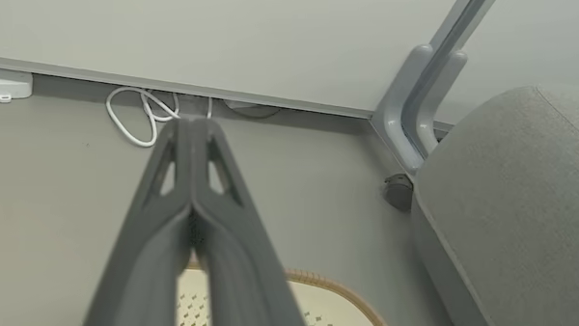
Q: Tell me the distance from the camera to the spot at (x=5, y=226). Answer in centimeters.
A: I'd estimate 57.3 cm.
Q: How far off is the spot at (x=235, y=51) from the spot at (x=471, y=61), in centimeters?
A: roughly 46.4 cm
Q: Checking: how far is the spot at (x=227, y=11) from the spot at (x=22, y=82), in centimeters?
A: It comes to 37.1 cm.
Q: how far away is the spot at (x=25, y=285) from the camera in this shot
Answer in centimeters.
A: Close to 53.5 cm.
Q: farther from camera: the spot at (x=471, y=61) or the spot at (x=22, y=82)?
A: The more distant is the spot at (x=471, y=61).
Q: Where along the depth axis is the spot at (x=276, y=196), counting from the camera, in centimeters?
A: Looks like 81.4 cm.
